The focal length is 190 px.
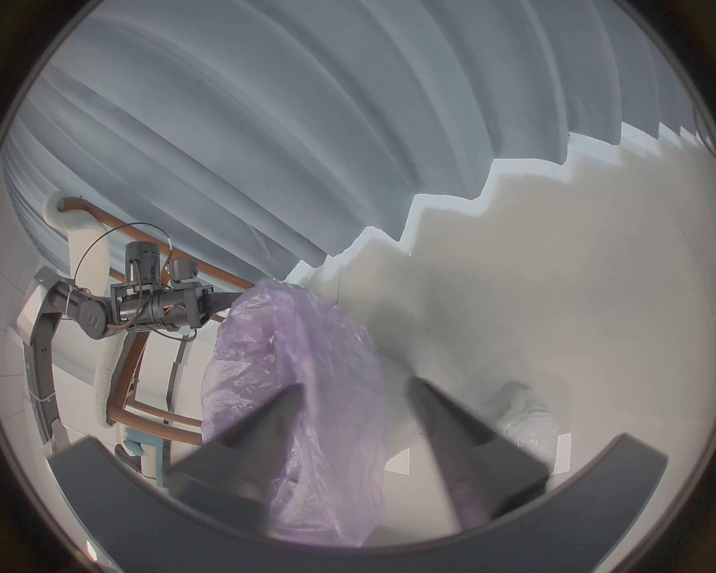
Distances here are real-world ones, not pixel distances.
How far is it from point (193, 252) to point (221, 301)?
0.497m

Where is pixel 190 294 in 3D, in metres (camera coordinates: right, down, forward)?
(-0.208, 0.009, 0.195)

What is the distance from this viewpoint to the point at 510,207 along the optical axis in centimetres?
29.7

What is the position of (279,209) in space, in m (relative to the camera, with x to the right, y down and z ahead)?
(-0.175, -0.178, 0.404)

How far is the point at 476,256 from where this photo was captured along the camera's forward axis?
31.3 centimetres

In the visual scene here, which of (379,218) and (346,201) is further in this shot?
(346,201)

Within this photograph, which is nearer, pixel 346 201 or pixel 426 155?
pixel 426 155

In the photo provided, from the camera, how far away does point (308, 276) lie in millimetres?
653

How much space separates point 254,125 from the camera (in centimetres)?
28.1

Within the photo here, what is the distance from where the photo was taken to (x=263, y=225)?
427 mm

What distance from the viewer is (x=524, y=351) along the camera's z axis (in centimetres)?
20.8

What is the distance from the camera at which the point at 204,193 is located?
1.075 ft

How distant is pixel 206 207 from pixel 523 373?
75.8 centimetres

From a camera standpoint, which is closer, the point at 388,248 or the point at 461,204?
the point at 461,204

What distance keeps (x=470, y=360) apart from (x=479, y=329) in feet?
0.164

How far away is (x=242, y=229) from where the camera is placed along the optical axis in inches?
20.12

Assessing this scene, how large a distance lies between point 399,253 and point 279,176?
1.024 ft

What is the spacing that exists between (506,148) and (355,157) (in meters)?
0.321

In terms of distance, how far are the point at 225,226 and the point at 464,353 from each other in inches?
25.58

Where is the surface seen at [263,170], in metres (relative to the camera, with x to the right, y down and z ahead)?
(-0.189, -0.237, 0.332)

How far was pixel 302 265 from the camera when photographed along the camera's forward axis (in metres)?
0.683
